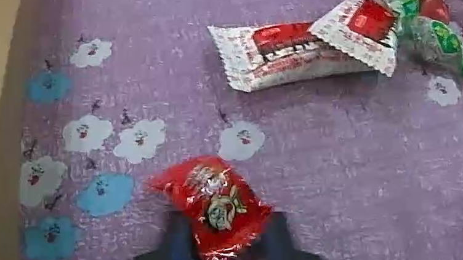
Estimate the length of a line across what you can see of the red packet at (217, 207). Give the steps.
Real span: about 3.6 cm
Edges: (185, 161), (246, 248)
Span in the image = sqrt((246 - 185)^2 + (248 - 161)^2) = 106 px
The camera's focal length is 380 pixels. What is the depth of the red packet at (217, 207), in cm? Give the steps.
Depth = focal length * real span / span in the image = 380 * 3.6 / 106 = 12.9 cm
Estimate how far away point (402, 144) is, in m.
0.15
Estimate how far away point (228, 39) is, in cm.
16.1
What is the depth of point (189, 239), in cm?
11.2
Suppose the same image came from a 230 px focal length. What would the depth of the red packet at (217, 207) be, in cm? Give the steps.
Depth = focal length * real span / span in the image = 230 * 3.6 / 106 = 7.8 cm
